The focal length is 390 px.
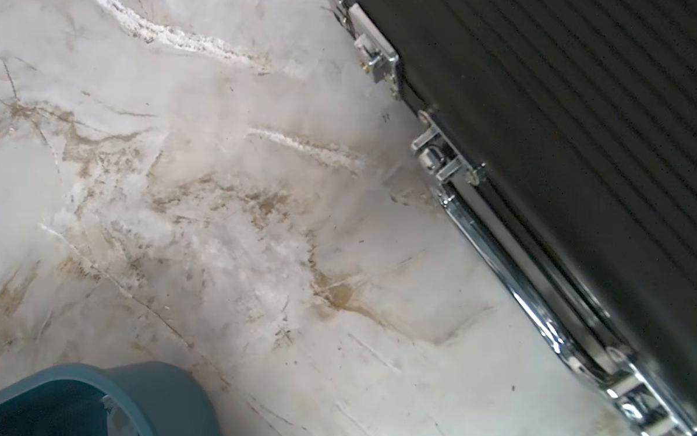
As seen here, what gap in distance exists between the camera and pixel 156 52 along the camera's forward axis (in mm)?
236

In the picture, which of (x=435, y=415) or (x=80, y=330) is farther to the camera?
(x=80, y=330)

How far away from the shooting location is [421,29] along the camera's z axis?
0.470 ft

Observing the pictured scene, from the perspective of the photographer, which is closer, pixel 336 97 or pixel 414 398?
pixel 414 398

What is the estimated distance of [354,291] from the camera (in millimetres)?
197

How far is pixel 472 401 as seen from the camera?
18.1 centimetres

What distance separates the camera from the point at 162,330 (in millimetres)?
215

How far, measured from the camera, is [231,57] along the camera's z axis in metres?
0.225

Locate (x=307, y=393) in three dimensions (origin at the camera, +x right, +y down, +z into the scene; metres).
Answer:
(-0.022, 0.085, 0.195)

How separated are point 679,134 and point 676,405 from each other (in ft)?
0.249

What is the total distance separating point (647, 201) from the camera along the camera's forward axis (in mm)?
123

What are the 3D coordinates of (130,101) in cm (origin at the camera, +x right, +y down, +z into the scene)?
(-13.6, -6.7, 23.6)

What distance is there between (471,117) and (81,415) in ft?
0.845

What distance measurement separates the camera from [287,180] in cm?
21.0

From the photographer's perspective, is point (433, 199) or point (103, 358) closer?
point (433, 199)

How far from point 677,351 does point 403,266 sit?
0.332 feet

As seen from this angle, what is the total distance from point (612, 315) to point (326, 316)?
11.7 cm

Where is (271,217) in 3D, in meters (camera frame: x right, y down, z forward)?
(-0.042, 0.000, 0.210)

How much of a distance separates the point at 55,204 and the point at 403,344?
0.234 m

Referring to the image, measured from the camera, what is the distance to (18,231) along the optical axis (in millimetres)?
243

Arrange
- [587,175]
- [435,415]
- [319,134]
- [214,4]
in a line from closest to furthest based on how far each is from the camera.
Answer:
[587,175]
[435,415]
[319,134]
[214,4]

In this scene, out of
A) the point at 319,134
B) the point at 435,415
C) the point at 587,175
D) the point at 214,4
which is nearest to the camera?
the point at 587,175

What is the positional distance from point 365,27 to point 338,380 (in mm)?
148
